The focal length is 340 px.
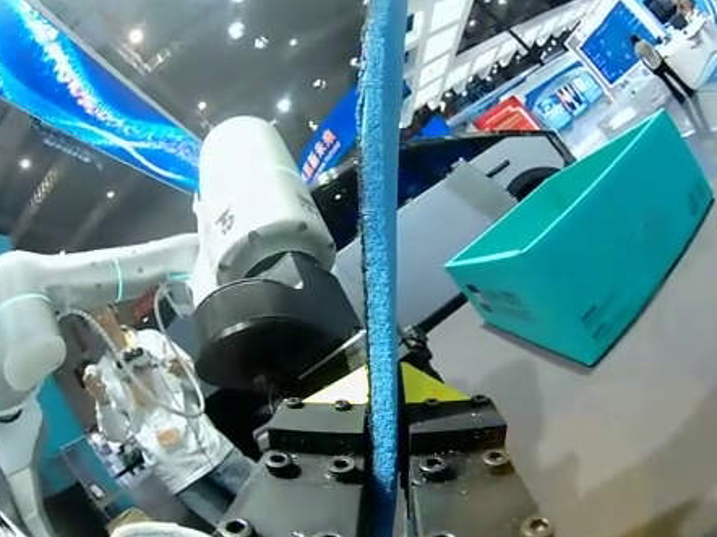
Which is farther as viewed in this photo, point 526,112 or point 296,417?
point 526,112

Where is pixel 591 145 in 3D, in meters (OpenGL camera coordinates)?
(4.190, 2.184, -4.893)

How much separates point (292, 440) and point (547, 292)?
0.271 meters

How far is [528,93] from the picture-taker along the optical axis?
5.896m

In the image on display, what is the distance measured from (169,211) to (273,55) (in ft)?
11.492

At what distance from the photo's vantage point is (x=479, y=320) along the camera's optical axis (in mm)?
673

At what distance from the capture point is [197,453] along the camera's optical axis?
117.6 centimetres

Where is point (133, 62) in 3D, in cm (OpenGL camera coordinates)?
(-373.7, 318.4, -393.0)

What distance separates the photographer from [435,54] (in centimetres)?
637.0

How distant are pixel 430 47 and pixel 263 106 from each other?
3787mm

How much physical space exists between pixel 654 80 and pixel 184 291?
671.3cm

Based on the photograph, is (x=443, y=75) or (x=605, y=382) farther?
(x=443, y=75)

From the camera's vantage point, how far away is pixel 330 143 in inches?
258.17

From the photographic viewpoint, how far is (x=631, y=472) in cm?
13.5

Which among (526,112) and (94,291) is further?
(526,112)

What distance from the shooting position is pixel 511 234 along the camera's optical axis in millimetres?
624

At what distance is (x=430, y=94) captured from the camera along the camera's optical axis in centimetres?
671.0
